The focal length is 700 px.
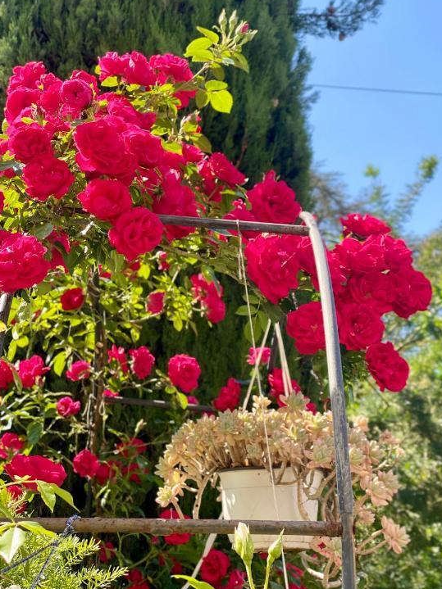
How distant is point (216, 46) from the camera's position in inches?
62.2

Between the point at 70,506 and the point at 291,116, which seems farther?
the point at 291,116

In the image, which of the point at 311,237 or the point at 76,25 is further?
the point at 76,25

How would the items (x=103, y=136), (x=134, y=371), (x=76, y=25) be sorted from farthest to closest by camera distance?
(x=76, y=25) > (x=134, y=371) > (x=103, y=136)

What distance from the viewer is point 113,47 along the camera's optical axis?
8.67ft

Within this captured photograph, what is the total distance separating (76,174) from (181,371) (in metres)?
0.79

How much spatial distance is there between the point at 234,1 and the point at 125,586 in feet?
7.44

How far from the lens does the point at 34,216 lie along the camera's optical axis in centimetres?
130

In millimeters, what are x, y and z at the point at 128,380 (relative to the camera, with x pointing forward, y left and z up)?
(2196, 290, -269)

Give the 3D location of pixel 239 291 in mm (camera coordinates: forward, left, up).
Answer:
(2603, -70, 13)

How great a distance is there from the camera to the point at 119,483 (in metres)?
2.05

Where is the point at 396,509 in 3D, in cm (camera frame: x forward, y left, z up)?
(534, -131, -161)

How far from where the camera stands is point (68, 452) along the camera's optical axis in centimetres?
226

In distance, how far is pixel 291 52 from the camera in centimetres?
306

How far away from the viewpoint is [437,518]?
17.8 feet

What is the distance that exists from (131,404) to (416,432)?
3616 millimetres

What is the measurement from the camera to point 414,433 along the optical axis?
5.34 metres

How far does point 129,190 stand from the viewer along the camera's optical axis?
1.27 metres

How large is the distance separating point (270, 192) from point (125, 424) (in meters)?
1.17

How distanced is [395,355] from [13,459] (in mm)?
734

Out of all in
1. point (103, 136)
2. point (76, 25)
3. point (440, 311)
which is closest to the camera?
point (103, 136)

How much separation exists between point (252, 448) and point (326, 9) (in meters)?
2.92

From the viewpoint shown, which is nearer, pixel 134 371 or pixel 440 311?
pixel 134 371
